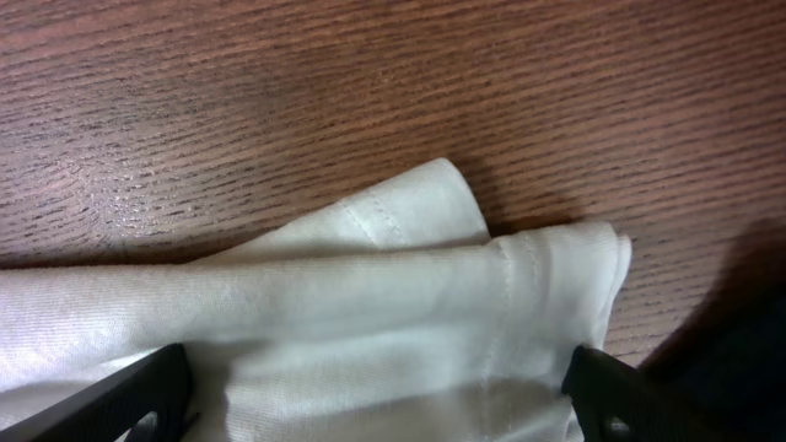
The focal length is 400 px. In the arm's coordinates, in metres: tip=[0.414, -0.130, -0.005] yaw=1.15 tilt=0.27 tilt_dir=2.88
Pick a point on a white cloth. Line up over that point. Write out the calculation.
White cloth: at (405, 306)
Spot straight below the gripper: (388, 365)
Offset right in the picture ≈ 0.004 m
Offset up in the picture ≈ 0.015 m
Picture right, in the arm's axes = (cos(yaw), sin(yaw)) = (cos(1.15), sin(1.15)) = (0.408, 0.913)
Picture up, in the arm's axes = (-sin(yaw), cos(yaw)) = (-0.913, 0.408)
Move = offset right * picture right + offset up * picture up = 0.004 * (0.408, 0.913) + 0.015 * (-0.913, 0.408) = (-0.012, 0.010) m
Target = tip + move = (0.414, -0.130) + (-0.012, 0.010) = (0.402, -0.120) m
Length of the move = sqrt((-0.012)^2 + 0.010^2) = 0.016 m
Lined up to begin with (within 0.02 m)? 0.016 < 0.02, so yes
